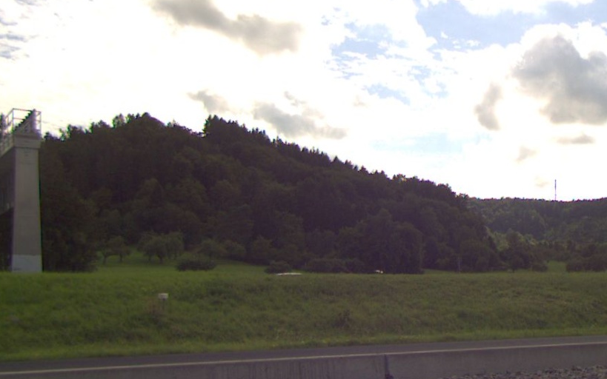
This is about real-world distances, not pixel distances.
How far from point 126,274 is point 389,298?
9.71m

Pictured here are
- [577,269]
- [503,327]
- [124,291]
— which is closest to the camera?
[503,327]

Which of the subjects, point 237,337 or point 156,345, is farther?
point 237,337

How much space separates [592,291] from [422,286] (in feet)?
26.9

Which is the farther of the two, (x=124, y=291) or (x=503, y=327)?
(x=124, y=291)

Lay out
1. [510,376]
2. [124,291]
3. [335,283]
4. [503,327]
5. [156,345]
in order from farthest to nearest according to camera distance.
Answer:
[335,283] → [124,291] → [503,327] → [156,345] → [510,376]

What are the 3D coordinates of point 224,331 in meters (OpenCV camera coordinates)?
(-2.28, 4.02, 21.53)

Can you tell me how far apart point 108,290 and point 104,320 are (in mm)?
3208

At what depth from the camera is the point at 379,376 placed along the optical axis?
5.83 metres

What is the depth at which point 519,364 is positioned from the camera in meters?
6.49

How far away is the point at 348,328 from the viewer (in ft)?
75.4

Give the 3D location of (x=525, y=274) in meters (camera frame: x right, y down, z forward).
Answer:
(11.31, 4.11, 35.83)

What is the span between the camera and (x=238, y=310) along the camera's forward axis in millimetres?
23307

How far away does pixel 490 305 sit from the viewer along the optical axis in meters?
27.4

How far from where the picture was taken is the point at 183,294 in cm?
2529

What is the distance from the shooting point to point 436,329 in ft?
70.3

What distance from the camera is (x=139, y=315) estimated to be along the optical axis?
2188cm

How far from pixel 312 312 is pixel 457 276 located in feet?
39.0

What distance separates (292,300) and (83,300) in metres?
6.80

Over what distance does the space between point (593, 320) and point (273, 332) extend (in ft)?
43.5

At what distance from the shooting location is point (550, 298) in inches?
1148

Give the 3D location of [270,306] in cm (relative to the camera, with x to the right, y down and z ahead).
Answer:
(-106, 377, 2440)

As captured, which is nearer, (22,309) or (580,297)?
(22,309)
